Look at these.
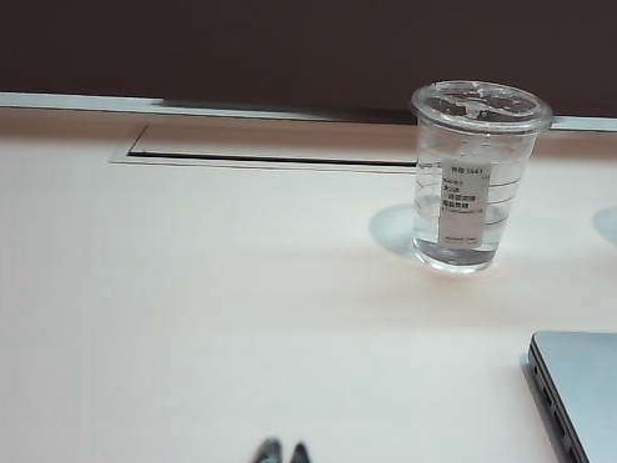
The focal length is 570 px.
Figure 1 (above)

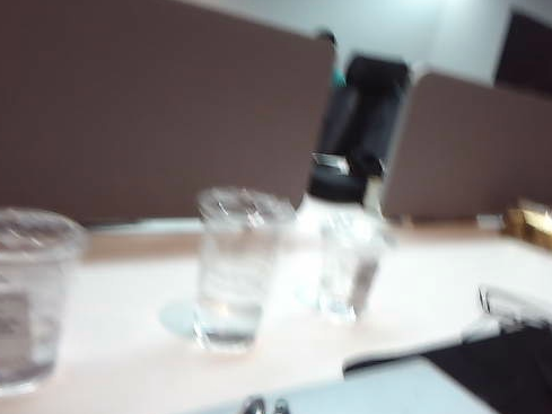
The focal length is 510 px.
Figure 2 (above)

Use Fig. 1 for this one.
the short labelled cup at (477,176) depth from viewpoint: 387 millimetres
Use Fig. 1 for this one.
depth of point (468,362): 341 millimetres
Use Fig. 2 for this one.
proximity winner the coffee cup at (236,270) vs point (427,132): The coffee cup at (236,270)
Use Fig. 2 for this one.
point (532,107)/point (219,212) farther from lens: Point (532,107)
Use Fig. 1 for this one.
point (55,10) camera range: 626 millimetres
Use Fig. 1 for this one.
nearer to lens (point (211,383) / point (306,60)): Point (211,383)
